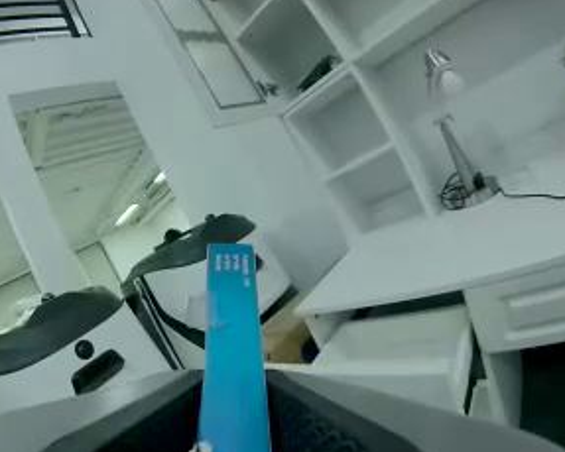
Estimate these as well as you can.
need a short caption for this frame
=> A gripper holds a slim blue box in front of a white desk and shelving unit.
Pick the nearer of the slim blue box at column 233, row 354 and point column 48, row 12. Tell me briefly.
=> the slim blue box at column 233, row 354
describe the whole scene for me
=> The view is tilted and shows a mostly white room with a desk, a metal lamp and mostly empty shelving on the right. Rounded white and dark equipment sits on the left, near an opening with ceiling lights visible beyond it. A gripper at the bottom is holding something slim and blue.
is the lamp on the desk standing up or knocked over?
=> The lamp is standing upright on its base.
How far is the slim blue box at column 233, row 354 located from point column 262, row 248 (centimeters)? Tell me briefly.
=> 113.1 cm
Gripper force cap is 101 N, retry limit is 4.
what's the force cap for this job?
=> 101 N
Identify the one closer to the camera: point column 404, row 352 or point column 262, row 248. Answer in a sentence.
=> Point column 404, row 352 is nearer.
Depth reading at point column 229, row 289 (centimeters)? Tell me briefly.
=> Approximately 11.4 cm.
